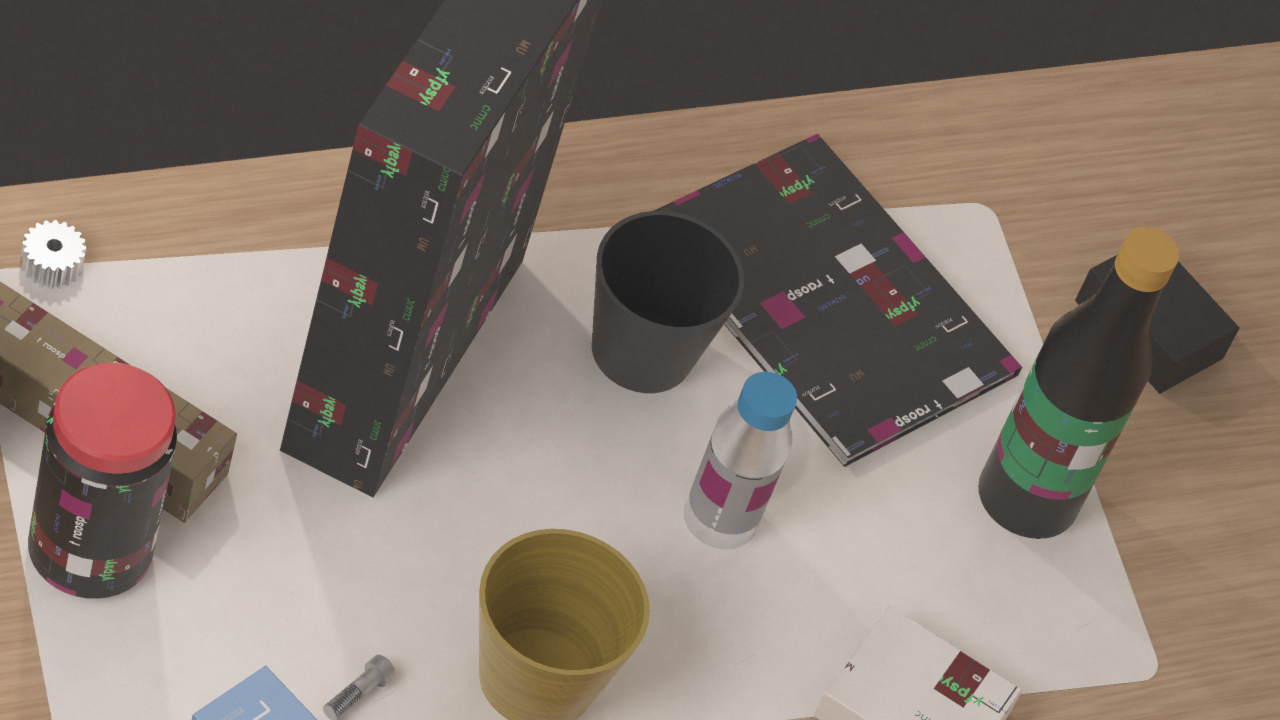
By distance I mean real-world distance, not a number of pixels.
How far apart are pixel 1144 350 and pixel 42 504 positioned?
59.4 centimetres

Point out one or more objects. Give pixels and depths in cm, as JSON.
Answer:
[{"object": "bolt", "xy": [361, 686], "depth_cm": 216.1}, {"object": "box", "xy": [914, 679], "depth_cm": 222.2}]

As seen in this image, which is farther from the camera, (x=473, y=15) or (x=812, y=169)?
(x=812, y=169)

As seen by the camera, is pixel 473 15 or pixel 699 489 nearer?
pixel 473 15

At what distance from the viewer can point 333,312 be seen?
2146mm

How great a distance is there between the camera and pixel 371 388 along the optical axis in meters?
2.179

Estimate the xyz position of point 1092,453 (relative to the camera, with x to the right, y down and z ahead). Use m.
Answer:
(0.250, 0.052, 2.263)

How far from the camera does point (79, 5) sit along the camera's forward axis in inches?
132.93

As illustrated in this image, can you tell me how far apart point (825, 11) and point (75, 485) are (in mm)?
1569

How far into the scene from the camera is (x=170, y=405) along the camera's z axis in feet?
6.872

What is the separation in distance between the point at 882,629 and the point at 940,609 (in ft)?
0.195

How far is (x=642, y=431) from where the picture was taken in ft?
7.592

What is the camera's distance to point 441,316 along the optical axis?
217.3 cm

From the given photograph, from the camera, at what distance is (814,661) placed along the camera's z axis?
7.368 feet

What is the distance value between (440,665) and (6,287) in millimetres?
315

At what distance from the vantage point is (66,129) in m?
3.297

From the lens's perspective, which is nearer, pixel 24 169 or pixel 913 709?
pixel 913 709

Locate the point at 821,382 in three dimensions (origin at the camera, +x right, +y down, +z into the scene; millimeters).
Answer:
(104, 13, 2349)
